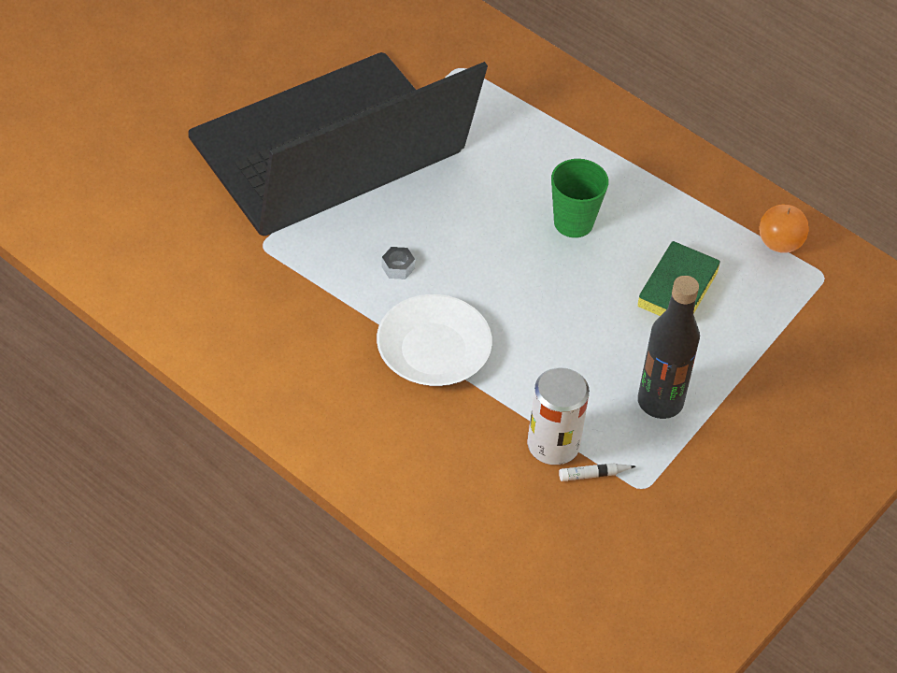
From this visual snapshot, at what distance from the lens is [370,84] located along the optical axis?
111.83 inches

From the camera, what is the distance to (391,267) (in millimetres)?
2624

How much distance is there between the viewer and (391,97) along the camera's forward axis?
282.5 centimetres

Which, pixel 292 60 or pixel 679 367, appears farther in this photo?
pixel 292 60

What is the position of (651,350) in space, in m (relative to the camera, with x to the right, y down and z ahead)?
(0.249, 0.017, 2.436)

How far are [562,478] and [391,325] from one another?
311 mm

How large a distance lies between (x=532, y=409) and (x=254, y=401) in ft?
1.169

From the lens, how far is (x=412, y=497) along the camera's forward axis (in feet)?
7.970

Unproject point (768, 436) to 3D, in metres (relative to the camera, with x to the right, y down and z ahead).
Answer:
(0.404, 0.126, 2.511)

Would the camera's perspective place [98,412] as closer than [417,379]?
No

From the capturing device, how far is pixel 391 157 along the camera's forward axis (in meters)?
2.678

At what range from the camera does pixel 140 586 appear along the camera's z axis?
11.080 ft

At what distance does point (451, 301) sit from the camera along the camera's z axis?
2591 millimetres

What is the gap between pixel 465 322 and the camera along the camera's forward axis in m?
2.583

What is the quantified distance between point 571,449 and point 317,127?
2.109 feet

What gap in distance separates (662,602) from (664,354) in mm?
300

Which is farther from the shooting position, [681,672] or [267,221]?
[267,221]
